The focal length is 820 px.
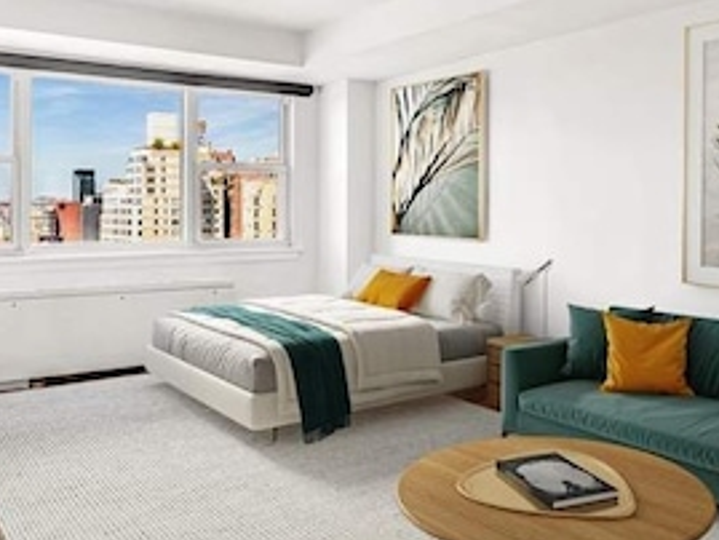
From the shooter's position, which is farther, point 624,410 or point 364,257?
point 364,257

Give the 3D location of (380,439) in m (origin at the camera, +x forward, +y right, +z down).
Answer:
(4.58, 0.14, 0.92)

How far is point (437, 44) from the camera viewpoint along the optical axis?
212 inches

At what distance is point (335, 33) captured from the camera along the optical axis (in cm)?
603

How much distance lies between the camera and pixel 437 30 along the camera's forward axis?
5.00 meters

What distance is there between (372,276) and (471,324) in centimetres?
108

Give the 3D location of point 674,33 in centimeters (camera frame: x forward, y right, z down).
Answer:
(425, 174, -131)

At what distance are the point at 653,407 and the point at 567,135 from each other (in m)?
2.04

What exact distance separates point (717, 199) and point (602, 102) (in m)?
1.04

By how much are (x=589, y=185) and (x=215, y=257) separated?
333 cm

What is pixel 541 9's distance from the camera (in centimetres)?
438

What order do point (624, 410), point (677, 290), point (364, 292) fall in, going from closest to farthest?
point (624, 410) < point (677, 290) < point (364, 292)

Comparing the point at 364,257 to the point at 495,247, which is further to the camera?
the point at 364,257

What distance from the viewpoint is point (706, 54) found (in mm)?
4013

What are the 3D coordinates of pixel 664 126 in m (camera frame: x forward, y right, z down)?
(4.36, 1.71, -0.80)

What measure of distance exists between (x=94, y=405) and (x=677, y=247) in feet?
12.0

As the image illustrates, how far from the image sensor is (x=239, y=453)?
14.6ft

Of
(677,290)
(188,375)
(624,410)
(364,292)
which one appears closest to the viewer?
(624,410)

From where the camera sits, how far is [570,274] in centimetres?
508

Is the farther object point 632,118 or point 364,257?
point 364,257

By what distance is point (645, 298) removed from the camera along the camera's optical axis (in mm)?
4539

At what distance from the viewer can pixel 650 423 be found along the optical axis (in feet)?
11.4

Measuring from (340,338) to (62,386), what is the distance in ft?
7.74
